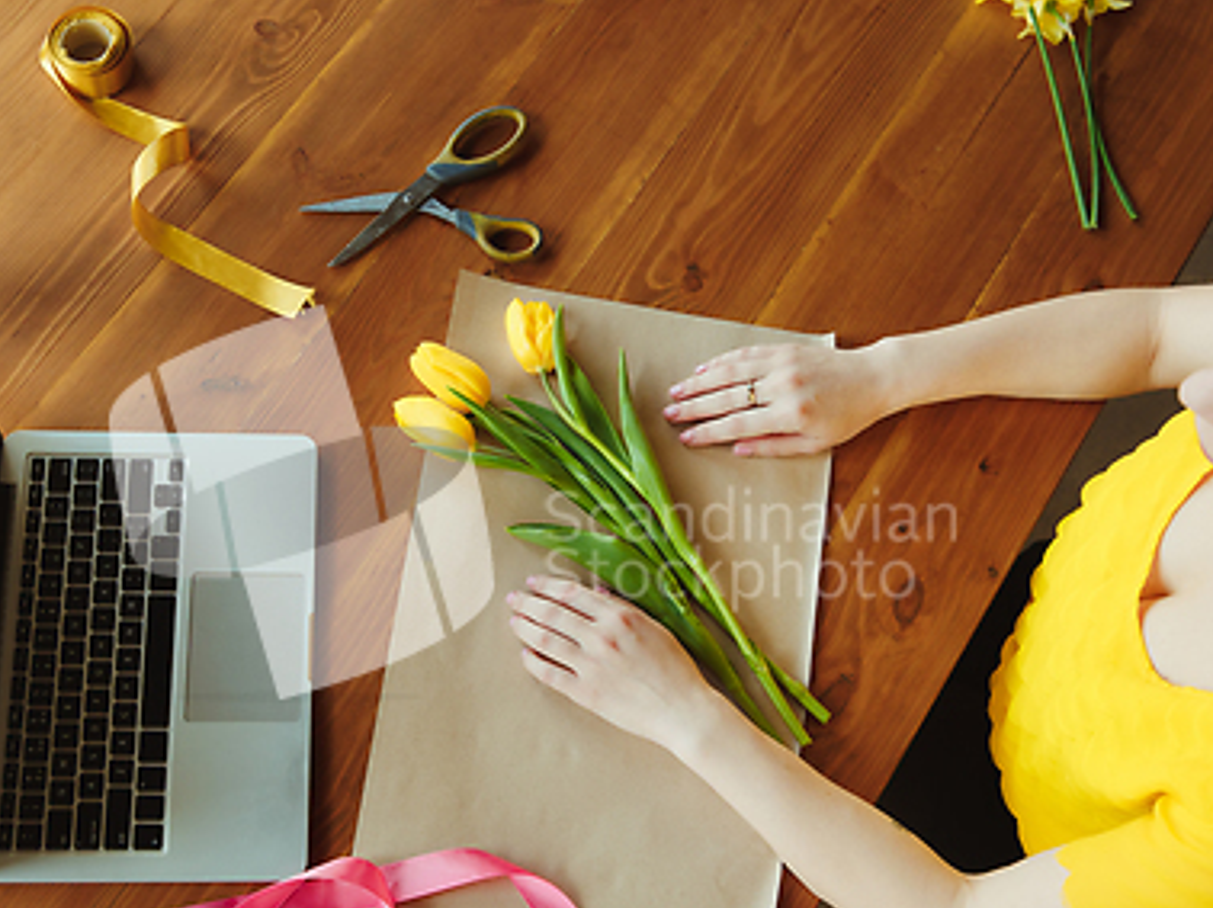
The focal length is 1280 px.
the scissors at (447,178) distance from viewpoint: 973 mm
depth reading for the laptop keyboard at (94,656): 869 mm
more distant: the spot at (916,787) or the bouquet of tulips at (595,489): The spot at (916,787)
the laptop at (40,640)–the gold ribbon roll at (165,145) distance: 378 mm
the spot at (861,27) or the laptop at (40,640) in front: The laptop at (40,640)
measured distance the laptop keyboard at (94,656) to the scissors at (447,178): 438 mm
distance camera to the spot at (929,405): 958 mm
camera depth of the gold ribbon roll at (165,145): 958 mm
